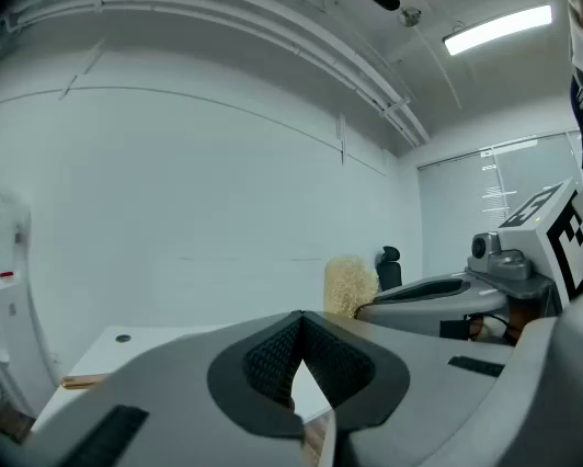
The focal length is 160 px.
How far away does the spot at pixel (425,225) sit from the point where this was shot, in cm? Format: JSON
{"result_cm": 240}
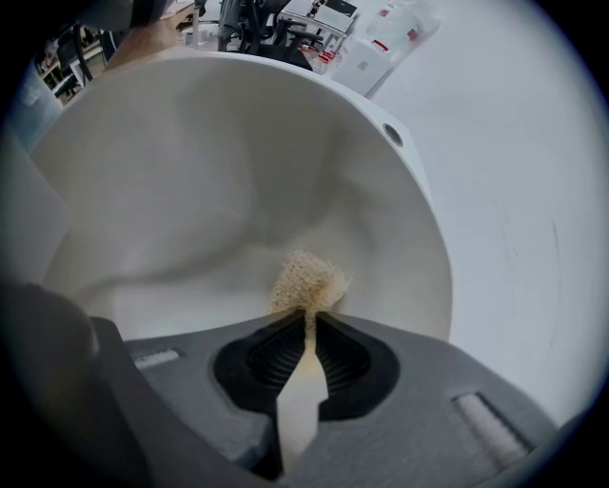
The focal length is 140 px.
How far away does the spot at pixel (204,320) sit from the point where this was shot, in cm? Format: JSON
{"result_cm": 9}
